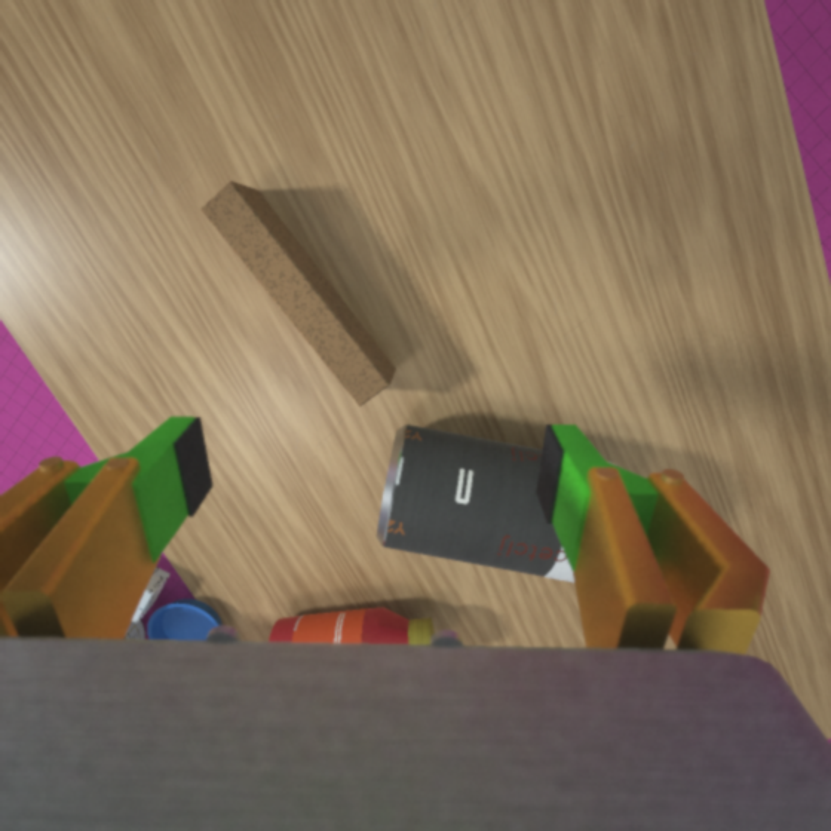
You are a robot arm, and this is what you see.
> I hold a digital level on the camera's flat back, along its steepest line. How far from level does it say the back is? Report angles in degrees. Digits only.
18
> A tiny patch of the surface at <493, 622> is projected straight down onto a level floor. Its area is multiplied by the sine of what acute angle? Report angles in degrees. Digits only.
90
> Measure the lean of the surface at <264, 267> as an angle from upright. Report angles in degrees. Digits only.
90
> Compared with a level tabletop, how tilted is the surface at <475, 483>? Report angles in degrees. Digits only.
40
